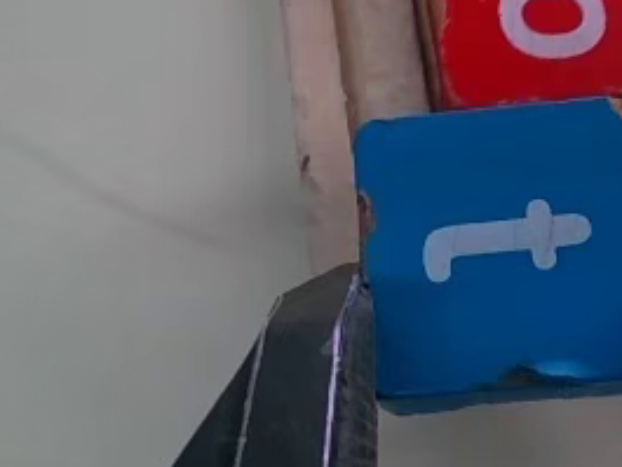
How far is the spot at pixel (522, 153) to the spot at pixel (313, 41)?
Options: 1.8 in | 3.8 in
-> 1.8 in
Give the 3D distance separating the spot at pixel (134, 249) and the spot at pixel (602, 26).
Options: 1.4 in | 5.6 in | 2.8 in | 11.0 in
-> 2.8 in
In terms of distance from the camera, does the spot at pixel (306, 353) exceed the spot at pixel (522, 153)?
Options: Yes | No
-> No
